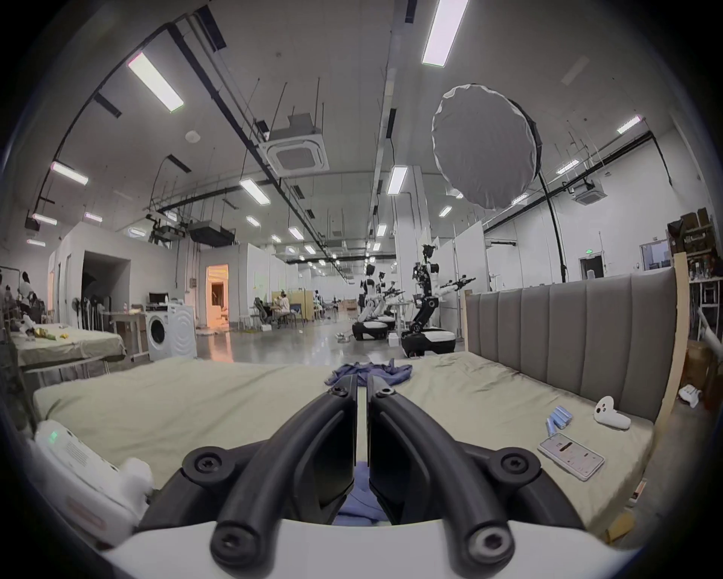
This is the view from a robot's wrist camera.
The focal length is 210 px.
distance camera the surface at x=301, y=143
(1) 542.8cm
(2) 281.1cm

2

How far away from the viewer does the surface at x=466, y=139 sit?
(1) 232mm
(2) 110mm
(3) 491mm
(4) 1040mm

4

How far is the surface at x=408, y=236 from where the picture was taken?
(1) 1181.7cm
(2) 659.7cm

2

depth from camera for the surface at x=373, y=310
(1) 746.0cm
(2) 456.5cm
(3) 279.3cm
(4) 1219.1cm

2

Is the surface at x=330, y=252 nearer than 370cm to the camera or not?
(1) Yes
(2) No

2

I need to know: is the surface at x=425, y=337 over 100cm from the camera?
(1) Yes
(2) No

1

